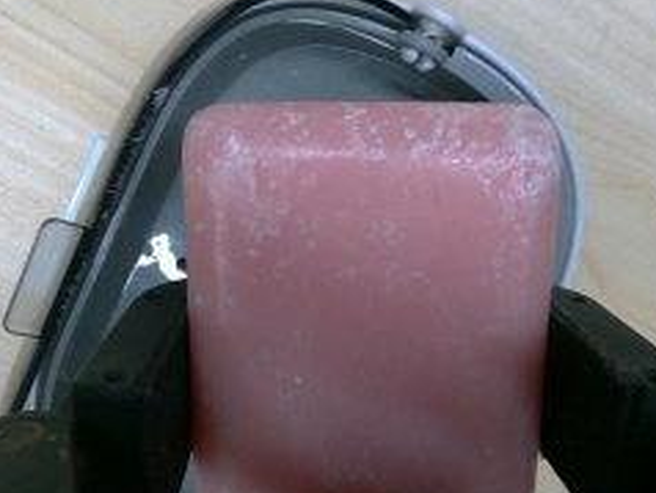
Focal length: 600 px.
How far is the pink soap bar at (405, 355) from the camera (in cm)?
7.9
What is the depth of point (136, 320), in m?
0.083
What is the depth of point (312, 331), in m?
0.076
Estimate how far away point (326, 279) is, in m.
0.074
